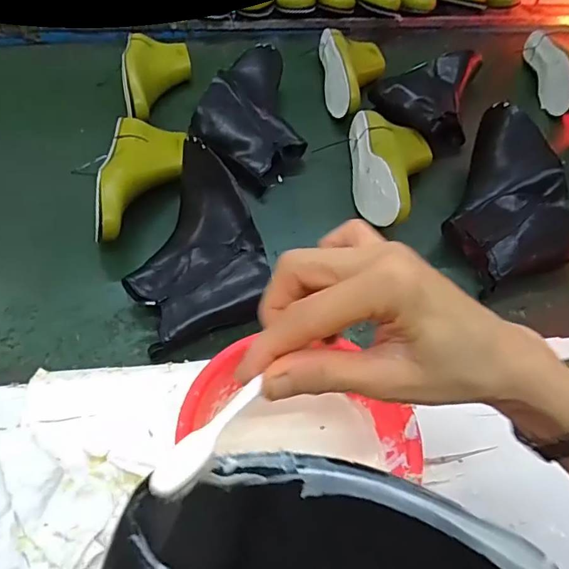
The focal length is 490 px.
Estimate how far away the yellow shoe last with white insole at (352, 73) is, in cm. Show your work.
Endpoints: (336, 29), (336, 119)
True span ≈ 15.5 cm
Span in the image = 119 − 29 = 90 px
Depth = focal length × true span ÷ span in the image = 490 × 15.5 ÷ 90 = 84.4 cm
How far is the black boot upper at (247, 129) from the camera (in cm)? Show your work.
Endpoints: (274, 45), (189, 135)
True span ≈ 18.9 cm
Span in the image = √((274 − 189)² + (135 − 45)²) = 124 px
Depth = focal length × true span ÷ span in the image = 490 × 18.9 ÷ 124 = 74.7 cm
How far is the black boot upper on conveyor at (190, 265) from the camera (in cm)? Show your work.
Endpoints: (183, 145), (252, 317)
True span ≈ 22.1 cm
Span in the image = √((252 − 183)² + (317 − 145)²) = 185 px
Depth = focal length × true span ÷ span in the image = 490 × 22.1 ÷ 185 = 58.5 cm
